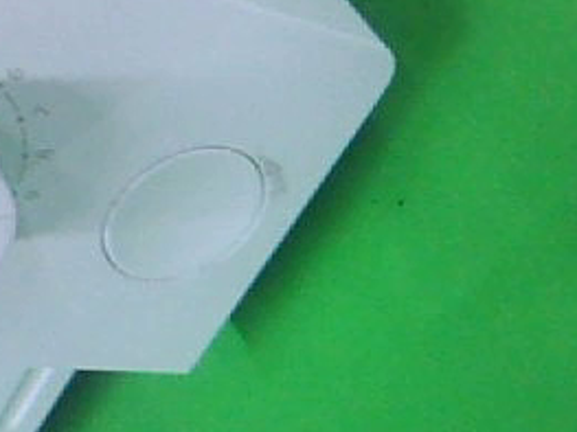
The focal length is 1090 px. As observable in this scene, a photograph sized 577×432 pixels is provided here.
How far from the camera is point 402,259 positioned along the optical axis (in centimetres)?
22.9

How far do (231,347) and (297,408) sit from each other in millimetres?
27

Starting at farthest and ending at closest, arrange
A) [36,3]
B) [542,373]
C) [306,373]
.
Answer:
[306,373]
[542,373]
[36,3]

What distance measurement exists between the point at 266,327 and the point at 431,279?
0.05m

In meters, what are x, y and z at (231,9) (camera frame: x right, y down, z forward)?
(-0.010, -0.035, 0.188)

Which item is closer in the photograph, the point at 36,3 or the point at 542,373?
the point at 36,3

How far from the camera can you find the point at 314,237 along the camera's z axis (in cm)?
24.9

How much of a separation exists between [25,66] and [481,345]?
10.0 cm

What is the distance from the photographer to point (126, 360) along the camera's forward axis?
233 mm

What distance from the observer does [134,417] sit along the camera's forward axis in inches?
11.18

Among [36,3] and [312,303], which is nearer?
[36,3]

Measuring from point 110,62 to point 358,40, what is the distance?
0.166 feet

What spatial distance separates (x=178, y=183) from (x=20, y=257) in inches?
1.27

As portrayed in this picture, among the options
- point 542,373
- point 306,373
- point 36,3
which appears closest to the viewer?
point 36,3

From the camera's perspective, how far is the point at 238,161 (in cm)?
20.7

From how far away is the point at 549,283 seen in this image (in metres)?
0.20

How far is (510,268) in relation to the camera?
211 mm

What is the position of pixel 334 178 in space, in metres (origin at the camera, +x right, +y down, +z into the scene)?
(0.010, -0.008, 0.248)

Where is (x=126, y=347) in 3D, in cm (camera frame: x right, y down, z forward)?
(-3.4, 2.8, 23.0)

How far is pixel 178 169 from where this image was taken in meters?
0.20

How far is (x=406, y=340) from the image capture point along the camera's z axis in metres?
0.23
